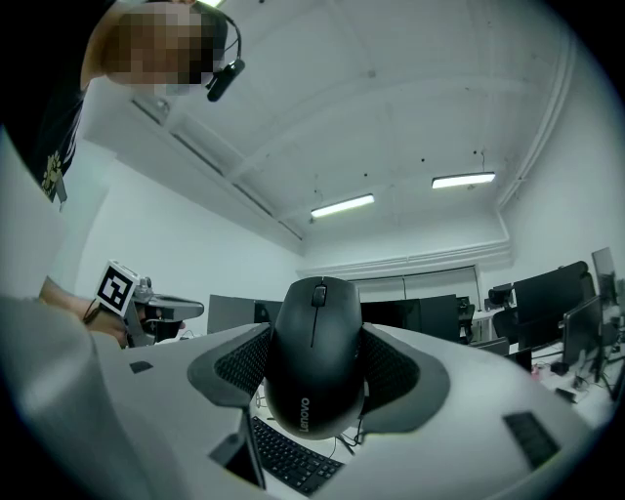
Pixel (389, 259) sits 2.99 m from the camera.
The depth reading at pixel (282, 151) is 2.24 m.
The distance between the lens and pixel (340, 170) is 2.57 m.
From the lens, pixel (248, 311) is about 0.80 m away.
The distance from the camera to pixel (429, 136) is 1.64 m.
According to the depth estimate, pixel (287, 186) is 3.00 m from the camera.
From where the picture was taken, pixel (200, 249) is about 2.02 m away.
